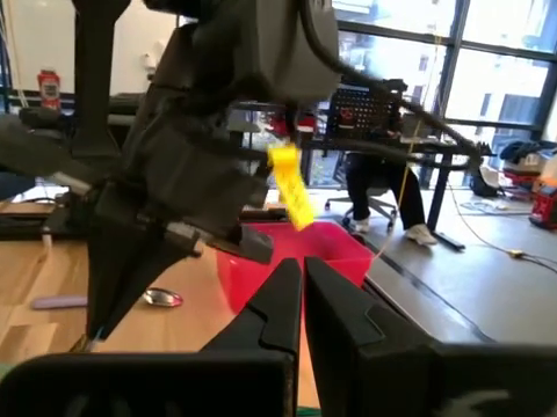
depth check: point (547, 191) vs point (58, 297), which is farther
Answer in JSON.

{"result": "point (547, 191)"}

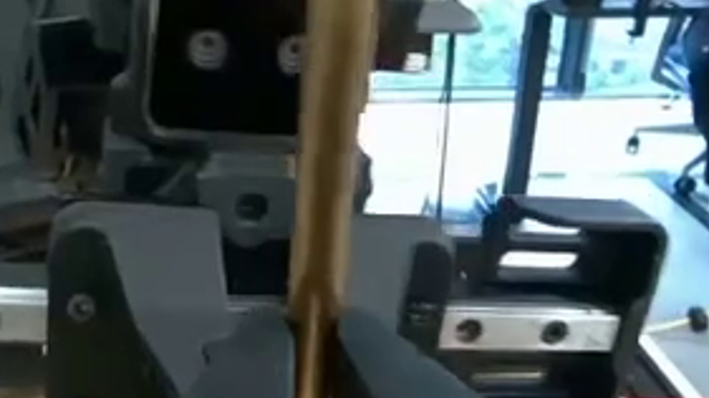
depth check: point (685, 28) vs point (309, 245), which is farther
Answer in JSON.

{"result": "point (685, 28)"}

